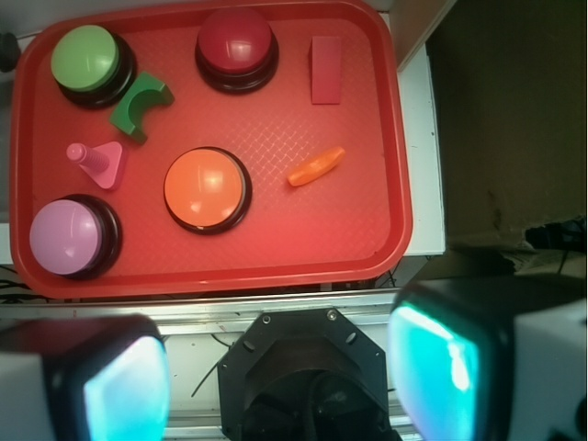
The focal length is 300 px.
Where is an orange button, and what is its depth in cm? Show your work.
Location: (205, 188)
Opposite edges: (163, 191), (251, 191)
Apparent size = 251 - 163 = 88 px
Actual size ≈ 8.2 cm
Depth = focal length * actual size / apparent size = 300 * 8.2 / 88 = 28.0 cm
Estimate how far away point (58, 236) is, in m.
0.27
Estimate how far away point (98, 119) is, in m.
0.32
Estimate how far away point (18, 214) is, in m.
0.30
